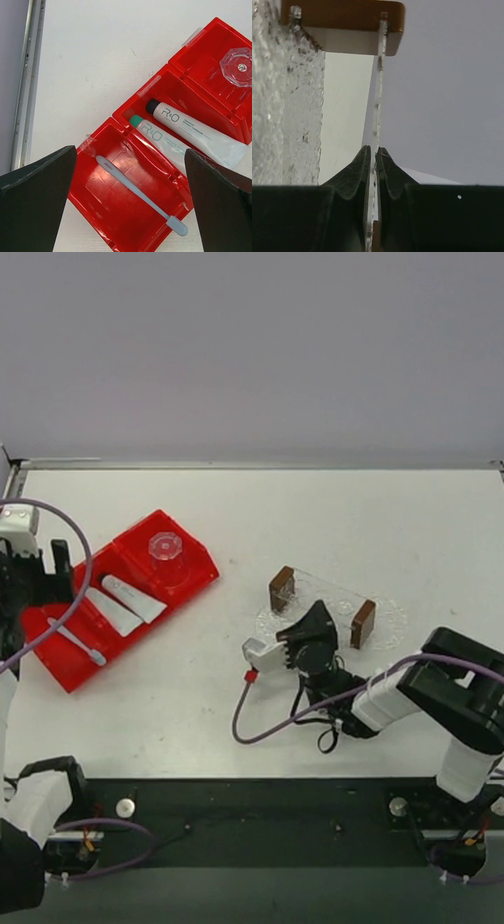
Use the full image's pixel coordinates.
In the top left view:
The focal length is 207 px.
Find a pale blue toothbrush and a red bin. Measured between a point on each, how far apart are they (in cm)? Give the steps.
Pale blue toothbrush: at (140, 195), depth: about 31.2 cm
Red bin: at (101, 215), depth: about 29.9 cm
Gap in the image plane: about 6.2 cm
Depth gap = 31.2 - 29.9 = 1.3 cm
Straight-line distance = sqrt(gap in the image plane^2 + depth gap^2) = sqrt(6.2^2 + 1.3^2) = 6.3 cm
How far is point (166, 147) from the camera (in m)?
0.317
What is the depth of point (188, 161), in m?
0.142
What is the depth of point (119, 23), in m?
0.432
